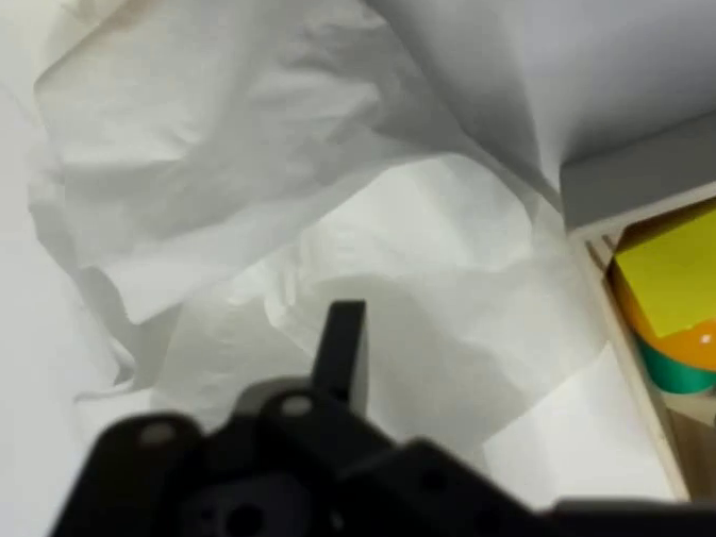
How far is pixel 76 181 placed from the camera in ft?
0.81

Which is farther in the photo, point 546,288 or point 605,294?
point 546,288

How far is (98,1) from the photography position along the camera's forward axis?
0.28m

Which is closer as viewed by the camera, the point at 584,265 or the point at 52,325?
the point at 584,265

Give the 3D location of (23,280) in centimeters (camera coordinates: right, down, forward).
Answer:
(-14.1, 0.5, 34.7)

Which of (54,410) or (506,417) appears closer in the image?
(506,417)

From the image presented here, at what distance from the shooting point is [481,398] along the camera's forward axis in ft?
0.98

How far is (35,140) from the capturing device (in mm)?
315

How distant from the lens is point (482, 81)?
10.97 inches

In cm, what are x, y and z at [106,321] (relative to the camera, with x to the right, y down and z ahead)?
(-9.1, 1.9, 29.5)

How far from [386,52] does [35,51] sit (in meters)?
0.14

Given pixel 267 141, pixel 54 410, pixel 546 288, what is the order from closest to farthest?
pixel 267 141 → pixel 546 288 → pixel 54 410

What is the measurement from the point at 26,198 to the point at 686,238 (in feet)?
0.83

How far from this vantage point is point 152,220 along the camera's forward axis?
0.795 feet

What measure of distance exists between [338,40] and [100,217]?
0.299ft

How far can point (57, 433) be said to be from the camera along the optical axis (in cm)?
38.1

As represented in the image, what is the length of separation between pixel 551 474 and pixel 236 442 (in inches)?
10.25

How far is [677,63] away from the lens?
263 mm

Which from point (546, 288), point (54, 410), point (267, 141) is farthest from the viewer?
point (54, 410)

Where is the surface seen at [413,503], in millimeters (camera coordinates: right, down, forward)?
(6, 26, 88)

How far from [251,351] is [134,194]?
8.1cm

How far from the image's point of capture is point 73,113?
9.50 inches

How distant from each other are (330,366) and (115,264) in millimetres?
135
